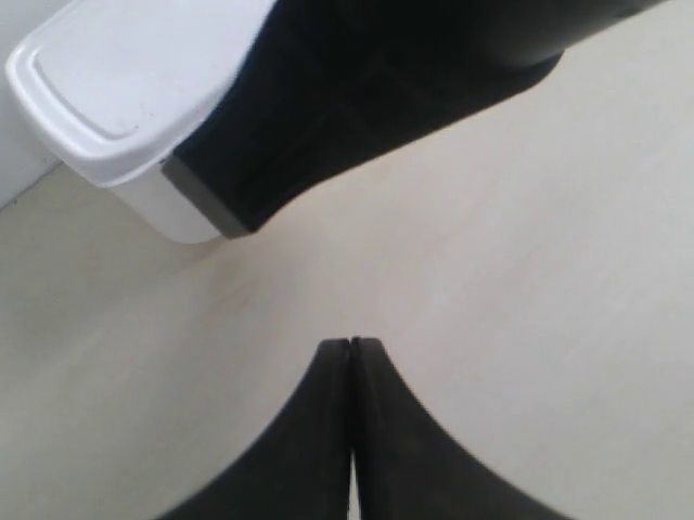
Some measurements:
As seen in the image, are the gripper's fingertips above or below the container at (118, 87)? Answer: In the image, the gripper's fingertips are below the container at (118, 87).
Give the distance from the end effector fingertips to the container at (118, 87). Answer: My estimate: 5.9 in.
